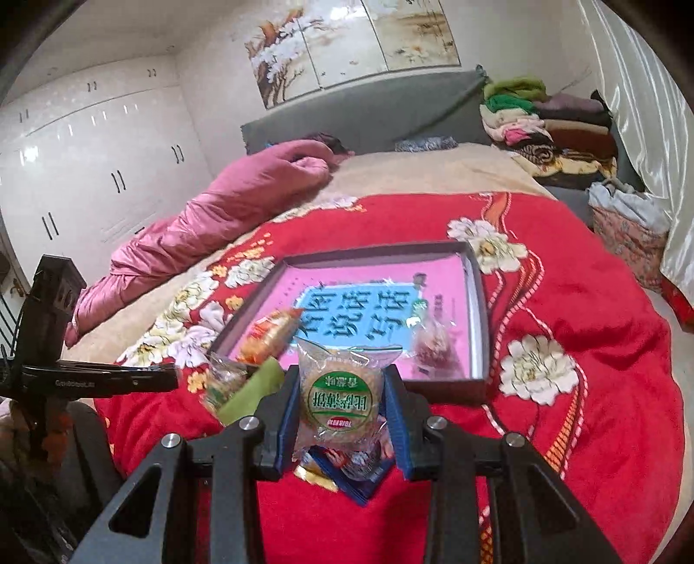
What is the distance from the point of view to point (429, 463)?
0.061m

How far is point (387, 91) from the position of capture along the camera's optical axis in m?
1.547

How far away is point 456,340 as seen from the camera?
0.246m

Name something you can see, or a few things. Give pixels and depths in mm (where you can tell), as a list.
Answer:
- round cake (341,398): 103 mm
- tray (477,303)
- pink quilt (208,216): 750 mm
- cookie pack (359,473): 162 mm

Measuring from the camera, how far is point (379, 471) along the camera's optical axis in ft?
0.543

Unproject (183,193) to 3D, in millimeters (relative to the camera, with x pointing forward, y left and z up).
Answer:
(2238, 1680, 1153)

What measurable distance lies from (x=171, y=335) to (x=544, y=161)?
68.88 inches

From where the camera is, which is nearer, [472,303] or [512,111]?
[472,303]

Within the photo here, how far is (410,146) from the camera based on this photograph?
5.126 feet

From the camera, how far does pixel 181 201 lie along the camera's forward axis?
2.236 metres

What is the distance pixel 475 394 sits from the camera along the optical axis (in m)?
0.183

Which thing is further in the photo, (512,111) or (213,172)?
(213,172)

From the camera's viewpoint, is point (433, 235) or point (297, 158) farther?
point (297, 158)

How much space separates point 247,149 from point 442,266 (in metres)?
2.527

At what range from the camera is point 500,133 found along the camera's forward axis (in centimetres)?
115.3

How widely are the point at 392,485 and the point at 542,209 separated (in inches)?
22.37

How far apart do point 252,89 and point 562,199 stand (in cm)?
271.7

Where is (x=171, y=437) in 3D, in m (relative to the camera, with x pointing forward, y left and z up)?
(0.061, 0.053, -0.041)
